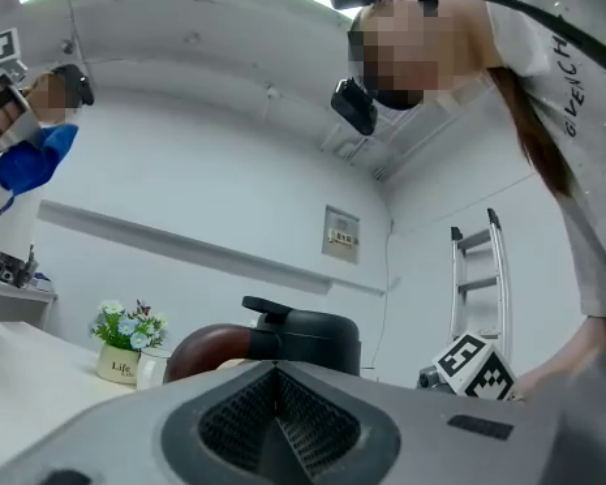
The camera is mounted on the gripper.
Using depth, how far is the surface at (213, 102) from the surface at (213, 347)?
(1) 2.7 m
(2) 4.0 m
1
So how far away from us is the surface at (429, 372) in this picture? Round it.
0.2 m
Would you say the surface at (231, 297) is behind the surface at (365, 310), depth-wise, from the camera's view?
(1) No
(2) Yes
1
